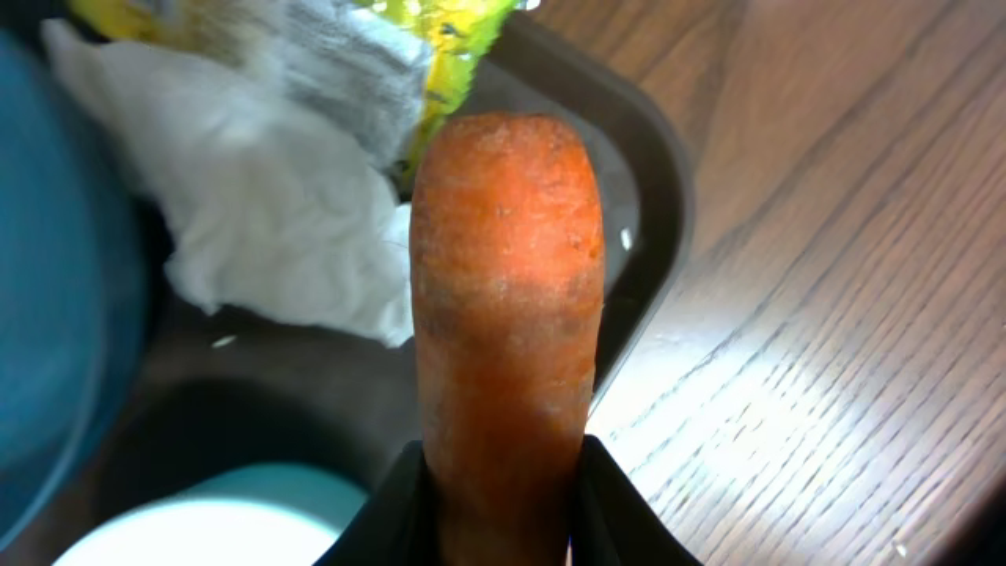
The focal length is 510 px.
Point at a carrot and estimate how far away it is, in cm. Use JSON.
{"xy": [508, 236], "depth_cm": 6.7}
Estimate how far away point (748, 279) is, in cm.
18.5
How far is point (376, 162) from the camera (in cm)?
15.6
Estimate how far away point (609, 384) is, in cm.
18.6
